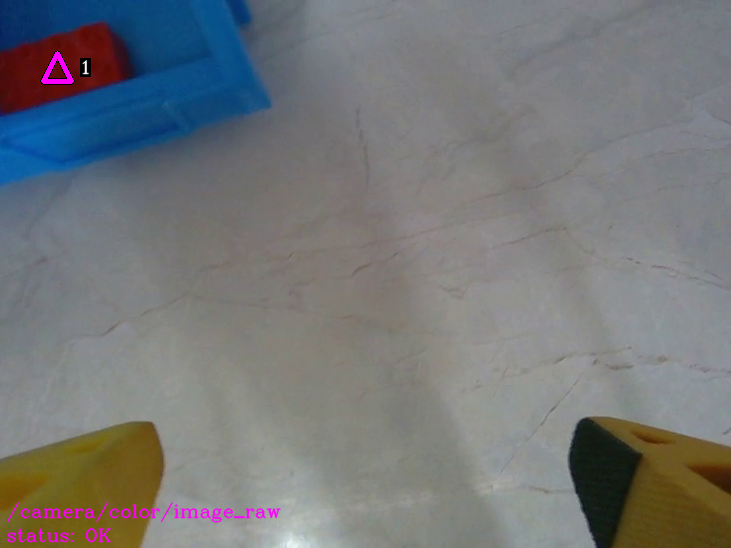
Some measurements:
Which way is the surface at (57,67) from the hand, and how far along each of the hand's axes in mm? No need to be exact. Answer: Left: 155 millimeters / up: 68 millimeters / forward: 179 millimeters.
